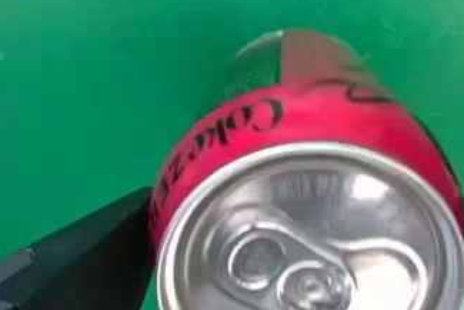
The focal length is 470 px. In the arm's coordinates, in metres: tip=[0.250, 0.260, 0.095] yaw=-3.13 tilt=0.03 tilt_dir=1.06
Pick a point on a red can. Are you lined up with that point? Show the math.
Red can: at (307, 250)
Going straight down, the gripper lands at: (335, 214)
Offset right in the image ~ -0.008 m
Offset up in the image ~ 0.009 m (measured in the arm's xy plane; from this camera angle, the point appears below the landing spot)
Image right, in the arm's axes = (cos(yaw), sin(yaw)) = (cos(-3.13), sin(-3.13)) = (-1.000, -0.012)
Image up, in the arm's axes = (-sin(yaw), cos(yaw)) = (0.012, -1.000)
Move = offset right * image right + offset up * image up = -0.008 * (-1.000, -0.012) + 0.009 * (0.012, -1.000) = (0.008, -0.009) m
New position = tip + move = (0.250, 0.260) + (0.008, -0.009) = (0.258, 0.251) m
Distance to move = sqrt(0.008**2 + (-0.009)**2) = 0.012 m
Lined up (within 0.02 m)? 0.012 < 0.02, so yes
